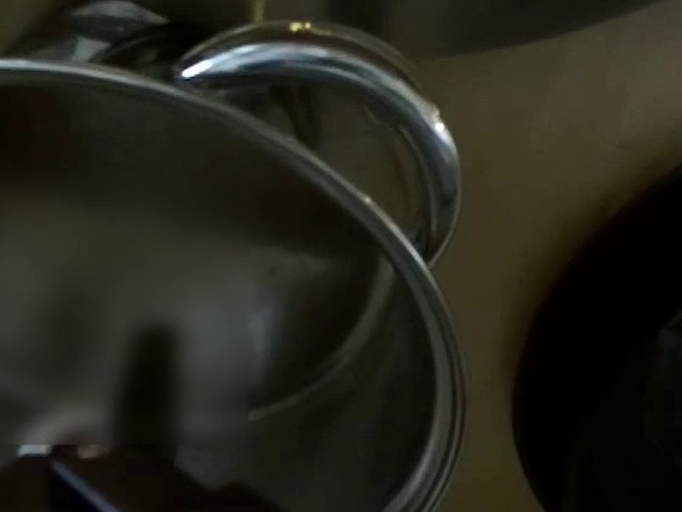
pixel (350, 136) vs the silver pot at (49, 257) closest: Pixel (350, 136).
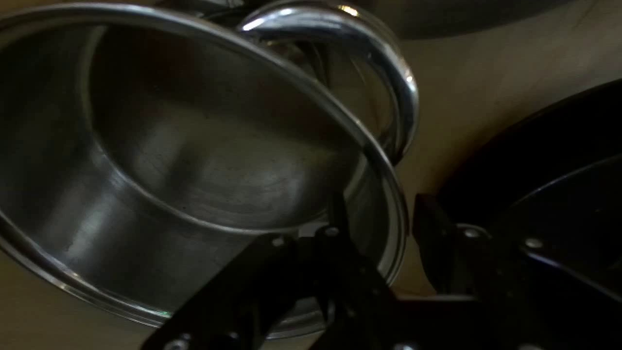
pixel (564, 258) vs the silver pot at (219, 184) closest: Pixel (564, 258).
